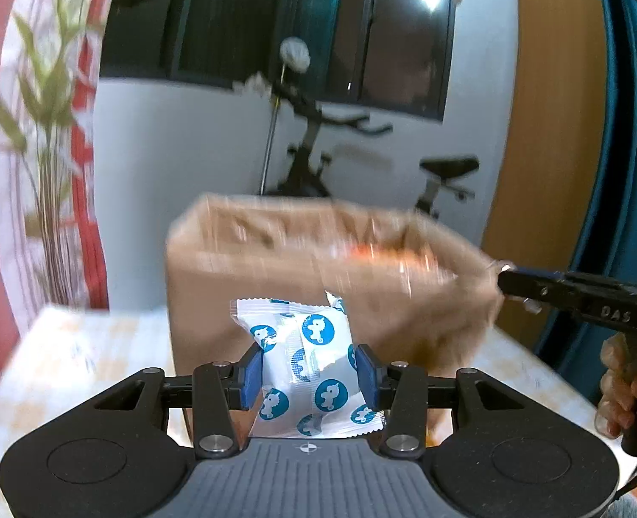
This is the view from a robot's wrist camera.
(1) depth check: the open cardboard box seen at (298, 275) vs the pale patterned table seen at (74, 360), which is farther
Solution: the pale patterned table
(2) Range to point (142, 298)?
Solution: 47.0 in
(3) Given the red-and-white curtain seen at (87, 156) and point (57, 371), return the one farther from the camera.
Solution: the red-and-white curtain seen at (87, 156)
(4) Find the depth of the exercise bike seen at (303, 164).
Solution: 54.2 in
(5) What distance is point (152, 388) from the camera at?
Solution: 3.1 in
